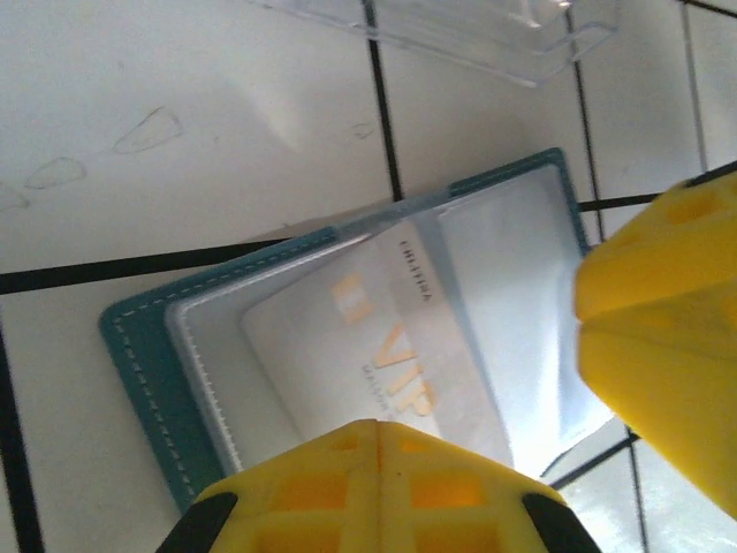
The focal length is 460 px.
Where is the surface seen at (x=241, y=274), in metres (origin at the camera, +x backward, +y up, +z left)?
(-0.107, 0.001, 0.029)

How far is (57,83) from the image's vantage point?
0.306 ft

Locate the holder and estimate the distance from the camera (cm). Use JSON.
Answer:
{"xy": [461, 35], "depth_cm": 15.2}

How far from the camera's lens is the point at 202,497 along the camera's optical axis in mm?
64

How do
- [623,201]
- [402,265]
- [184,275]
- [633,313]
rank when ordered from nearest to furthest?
[633,313], [184,275], [402,265], [623,201]

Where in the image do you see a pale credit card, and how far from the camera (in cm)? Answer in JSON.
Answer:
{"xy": [346, 346], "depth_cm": 11.4}

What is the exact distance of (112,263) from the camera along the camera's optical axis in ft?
0.318

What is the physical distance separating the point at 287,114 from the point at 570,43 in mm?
132

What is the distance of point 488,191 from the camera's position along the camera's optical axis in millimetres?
144

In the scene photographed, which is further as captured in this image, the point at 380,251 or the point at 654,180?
the point at 654,180

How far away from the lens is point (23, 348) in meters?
0.088

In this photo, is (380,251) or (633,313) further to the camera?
(380,251)

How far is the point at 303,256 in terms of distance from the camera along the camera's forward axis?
0.377ft

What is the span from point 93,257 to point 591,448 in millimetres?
181

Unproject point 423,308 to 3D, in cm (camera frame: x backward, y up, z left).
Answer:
(-12.7, -0.8, -1.6)

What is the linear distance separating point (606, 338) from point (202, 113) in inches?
3.94

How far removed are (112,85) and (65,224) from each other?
3.2 cm

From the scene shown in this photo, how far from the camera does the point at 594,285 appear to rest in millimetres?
103

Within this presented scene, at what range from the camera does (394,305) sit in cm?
12.2
